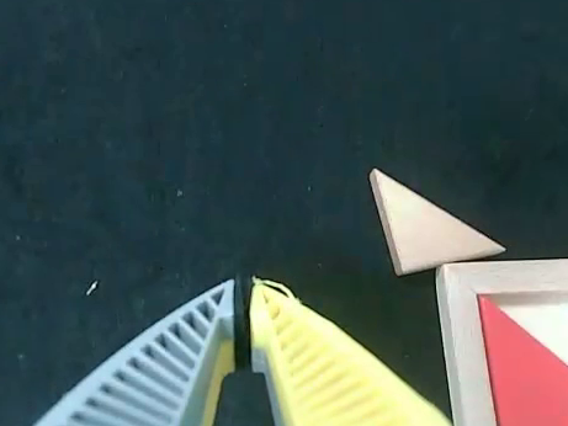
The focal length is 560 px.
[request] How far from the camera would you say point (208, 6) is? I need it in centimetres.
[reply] 20.1 centimetres.
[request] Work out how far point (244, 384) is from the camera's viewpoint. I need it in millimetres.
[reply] 164 millimetres.
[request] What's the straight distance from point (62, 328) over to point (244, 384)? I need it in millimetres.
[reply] 56 millimetres.
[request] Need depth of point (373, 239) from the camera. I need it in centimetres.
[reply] 18.0 centimetres.
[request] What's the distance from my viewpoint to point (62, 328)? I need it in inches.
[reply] 6.5 inches.
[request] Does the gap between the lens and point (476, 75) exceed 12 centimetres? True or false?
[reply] True.
